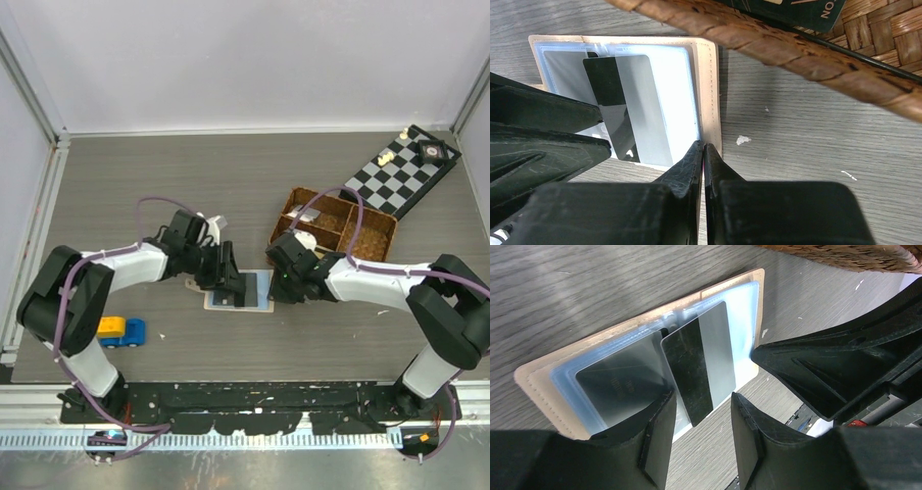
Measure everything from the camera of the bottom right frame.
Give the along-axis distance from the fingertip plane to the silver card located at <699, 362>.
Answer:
The silver card located at <699, 362> is 1.8 centimetres ahead.
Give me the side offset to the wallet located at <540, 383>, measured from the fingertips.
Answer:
Approximately 7.2 centimetres to the left.
